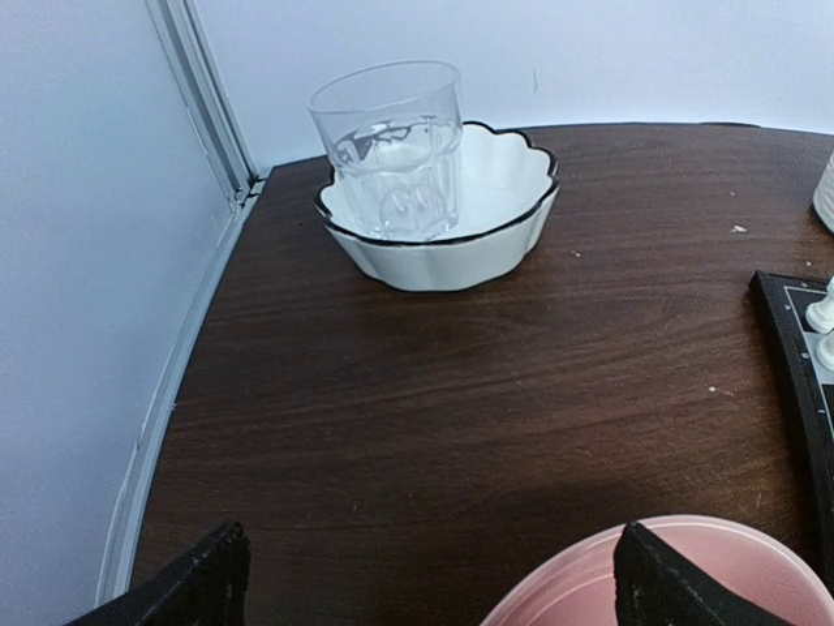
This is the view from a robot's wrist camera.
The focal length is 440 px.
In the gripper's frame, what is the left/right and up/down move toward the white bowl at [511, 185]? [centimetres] right: 5.0; up: 5.7
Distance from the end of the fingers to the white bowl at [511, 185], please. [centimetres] 23.6
